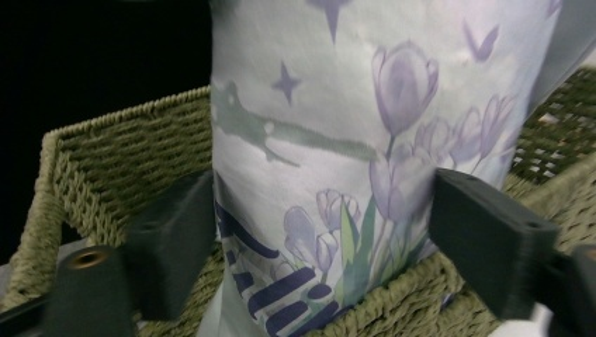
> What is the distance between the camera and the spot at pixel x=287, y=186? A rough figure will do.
0.09 metres
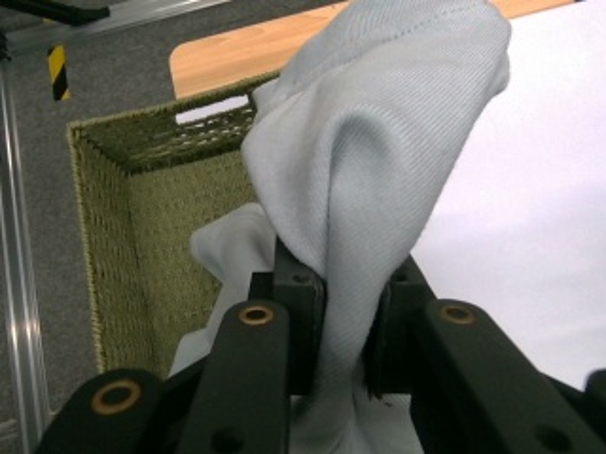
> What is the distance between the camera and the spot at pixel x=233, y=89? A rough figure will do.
0.38 metres
